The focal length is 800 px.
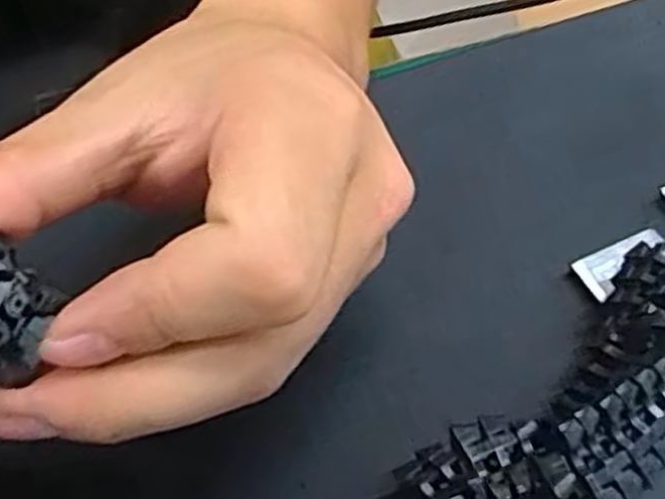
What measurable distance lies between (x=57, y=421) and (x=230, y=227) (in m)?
0.049

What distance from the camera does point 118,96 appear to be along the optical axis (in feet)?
0.549

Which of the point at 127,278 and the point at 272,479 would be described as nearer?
the point at 127,278

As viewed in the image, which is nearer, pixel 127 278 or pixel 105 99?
pixel 127 278

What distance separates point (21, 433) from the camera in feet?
0.471

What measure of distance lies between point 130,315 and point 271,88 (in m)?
0.049

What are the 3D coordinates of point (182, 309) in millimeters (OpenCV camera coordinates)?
(-24, 10, 130)

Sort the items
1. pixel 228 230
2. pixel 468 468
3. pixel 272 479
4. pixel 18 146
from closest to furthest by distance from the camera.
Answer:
pixel 228 230
pixel 18 146
pixel 468 468
pixel 272 479

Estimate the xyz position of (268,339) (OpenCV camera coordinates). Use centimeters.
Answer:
(-1.2, 1.6, 14.4)

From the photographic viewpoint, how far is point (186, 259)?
0.425 feet

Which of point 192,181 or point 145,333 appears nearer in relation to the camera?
point 145,333

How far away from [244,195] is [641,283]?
0.395 ft

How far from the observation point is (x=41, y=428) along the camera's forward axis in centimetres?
14.3

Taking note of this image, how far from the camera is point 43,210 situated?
15.2cm

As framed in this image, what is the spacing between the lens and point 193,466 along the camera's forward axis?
0.210 m

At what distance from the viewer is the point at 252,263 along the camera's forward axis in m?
0.126

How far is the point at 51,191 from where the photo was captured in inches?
5.97

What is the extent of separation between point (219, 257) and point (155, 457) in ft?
0.336

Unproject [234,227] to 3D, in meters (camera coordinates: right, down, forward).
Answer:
(-0.015, -0.003, 0.128)

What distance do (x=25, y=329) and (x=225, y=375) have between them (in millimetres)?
37

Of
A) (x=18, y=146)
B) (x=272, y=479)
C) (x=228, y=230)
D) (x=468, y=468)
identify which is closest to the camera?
(x=228, y=230)

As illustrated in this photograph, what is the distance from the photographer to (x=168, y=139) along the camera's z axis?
0.538 ft

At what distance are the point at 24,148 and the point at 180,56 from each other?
4.1 cm
